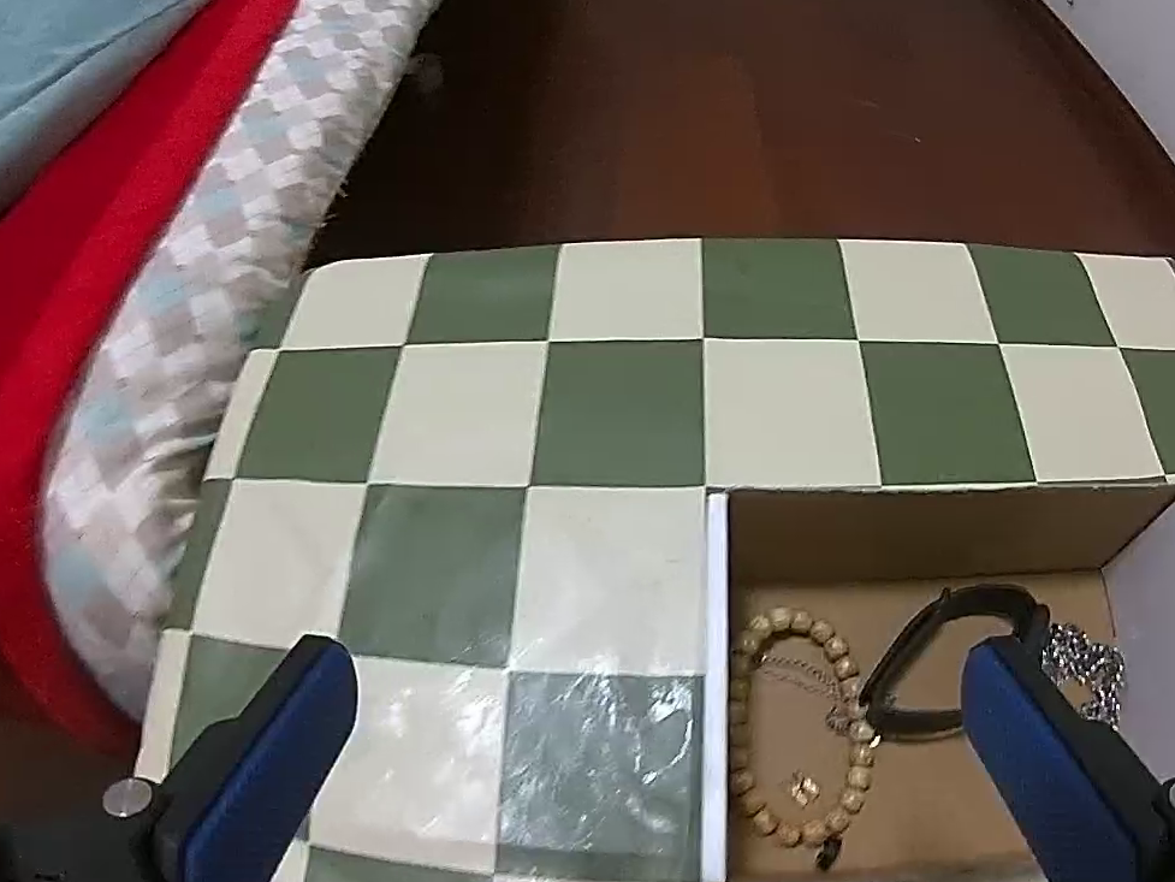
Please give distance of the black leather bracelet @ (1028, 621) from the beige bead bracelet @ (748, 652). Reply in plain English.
The vector from the black leather bracelet @ (1028, 621) to the beige bead bracelet @ (748, 652) has a length of 10.3 cm.
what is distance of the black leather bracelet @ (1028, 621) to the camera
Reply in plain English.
Measured from the camera, the black leather bracelet @ (1028, 621) is 23.5 cm away.
